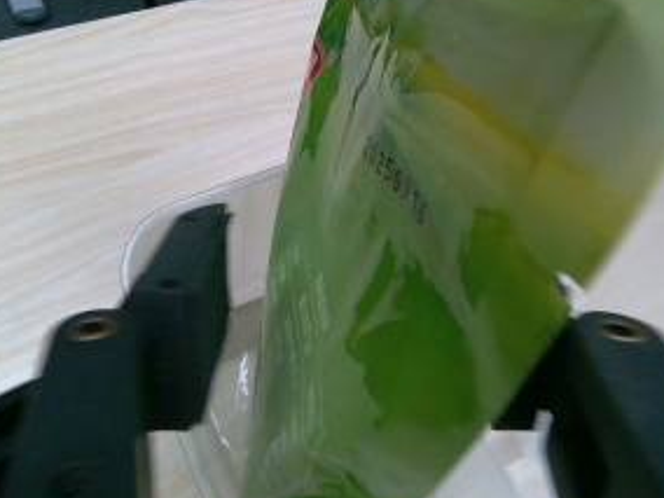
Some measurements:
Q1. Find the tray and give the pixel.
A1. x=251, y=241

